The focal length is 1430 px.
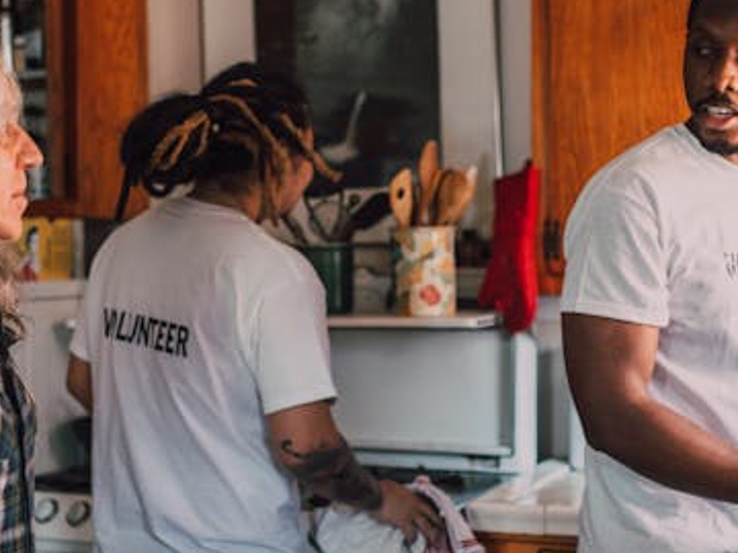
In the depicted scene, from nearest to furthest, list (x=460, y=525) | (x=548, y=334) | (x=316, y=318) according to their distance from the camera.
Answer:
1. (x=316, y=318)
2. (x=460, y=525)
3. (x=548, y=334)

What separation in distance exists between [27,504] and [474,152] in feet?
6.41

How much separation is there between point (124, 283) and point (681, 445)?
93cm

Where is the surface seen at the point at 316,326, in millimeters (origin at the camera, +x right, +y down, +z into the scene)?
(-81, 78, 2209)

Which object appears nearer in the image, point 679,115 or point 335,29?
point 679,115

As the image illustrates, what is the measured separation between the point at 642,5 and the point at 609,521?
126 centimetres

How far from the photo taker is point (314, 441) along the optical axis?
7.20ft

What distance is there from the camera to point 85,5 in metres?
3.39

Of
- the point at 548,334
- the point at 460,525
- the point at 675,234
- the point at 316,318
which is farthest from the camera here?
the point at 548,334

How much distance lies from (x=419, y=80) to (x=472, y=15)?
0.19m

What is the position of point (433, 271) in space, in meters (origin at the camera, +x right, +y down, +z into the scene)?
(0.14, -0.01, 3.02)

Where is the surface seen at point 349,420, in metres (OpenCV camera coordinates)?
(-0.04, 0.32, 3.13)

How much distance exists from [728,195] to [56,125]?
1855 millimetres

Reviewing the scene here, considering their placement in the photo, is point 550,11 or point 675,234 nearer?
point 675,234

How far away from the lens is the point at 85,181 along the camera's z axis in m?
3.36

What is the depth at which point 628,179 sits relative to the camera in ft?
6.21

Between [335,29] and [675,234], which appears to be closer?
[675,234]

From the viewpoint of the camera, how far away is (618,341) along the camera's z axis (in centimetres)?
184

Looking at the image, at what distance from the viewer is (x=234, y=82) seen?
2302 mm

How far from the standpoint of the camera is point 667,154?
1923 millimetres

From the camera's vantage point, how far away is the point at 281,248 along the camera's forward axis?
2.21 metres

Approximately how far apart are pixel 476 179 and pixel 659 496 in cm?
153

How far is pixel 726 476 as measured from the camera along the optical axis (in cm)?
168
